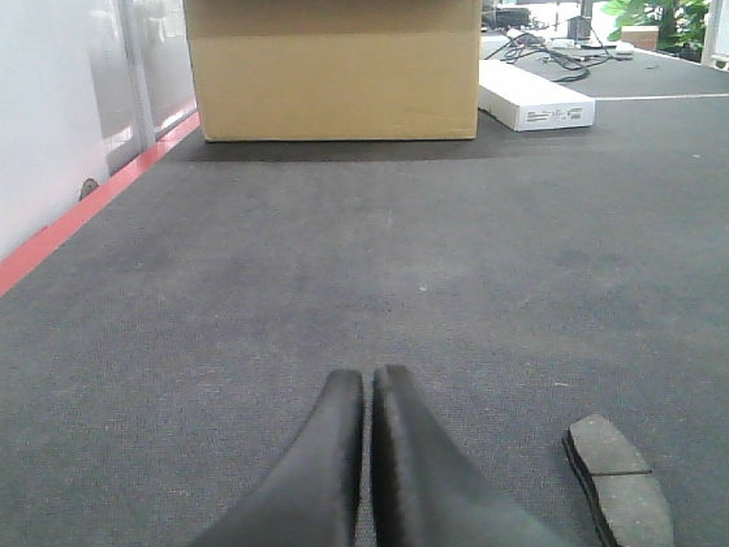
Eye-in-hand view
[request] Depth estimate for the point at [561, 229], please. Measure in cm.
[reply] Around 67.0 centimeters
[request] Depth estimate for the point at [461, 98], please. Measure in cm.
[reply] Around 102.2 centimeters
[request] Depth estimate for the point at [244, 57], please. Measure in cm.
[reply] Around 101.2 centimeters
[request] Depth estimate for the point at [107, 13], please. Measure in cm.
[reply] Around 100.2 centimeters
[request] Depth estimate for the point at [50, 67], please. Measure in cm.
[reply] Around 82.9 centimeters
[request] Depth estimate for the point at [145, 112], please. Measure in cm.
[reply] Around 113.5 centimeters
